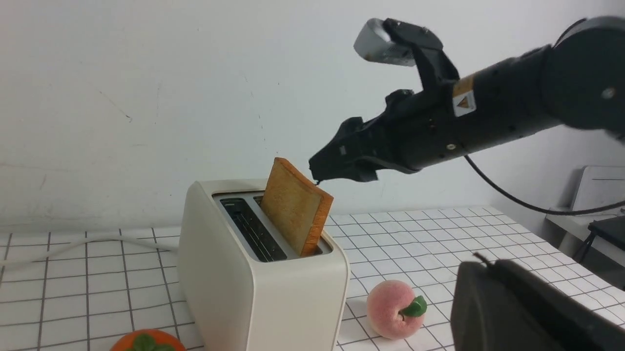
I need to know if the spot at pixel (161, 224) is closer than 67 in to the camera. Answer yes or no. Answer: Yes.
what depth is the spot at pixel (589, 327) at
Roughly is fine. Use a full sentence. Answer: The estimated depth of the spot at pixel (589, 327) from the camera is 3 in.
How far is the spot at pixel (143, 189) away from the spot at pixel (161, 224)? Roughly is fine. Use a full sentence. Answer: The vector from the spot at pixel (143, 189) to the spot at pixel (161, 224) has a length of 3 in.
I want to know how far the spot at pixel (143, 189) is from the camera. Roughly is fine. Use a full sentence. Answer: From the viewpoint of this photo, the spot at pixel (143, 189) is 29 in away.
